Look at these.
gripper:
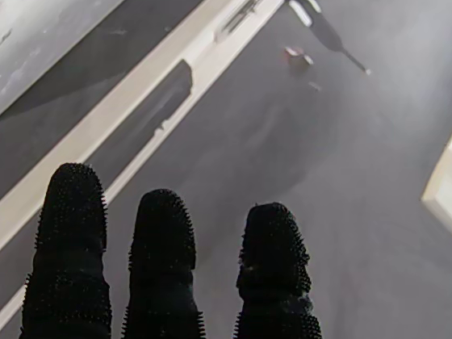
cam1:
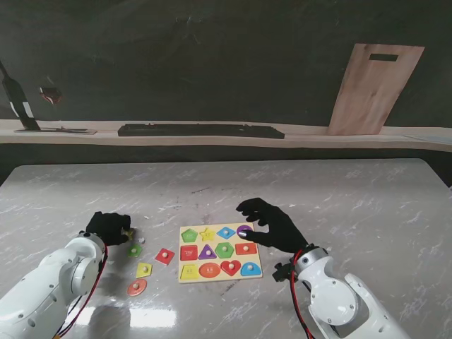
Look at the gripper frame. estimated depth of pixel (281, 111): 29.5 inches.
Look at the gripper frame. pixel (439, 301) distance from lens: 32.2 inches.
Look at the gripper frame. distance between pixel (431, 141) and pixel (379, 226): 9.4 inches.
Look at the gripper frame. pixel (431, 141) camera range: 36.3 inches.
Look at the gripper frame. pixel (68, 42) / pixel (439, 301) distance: 29.0 inches.
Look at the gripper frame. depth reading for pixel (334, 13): 34.6 inches.
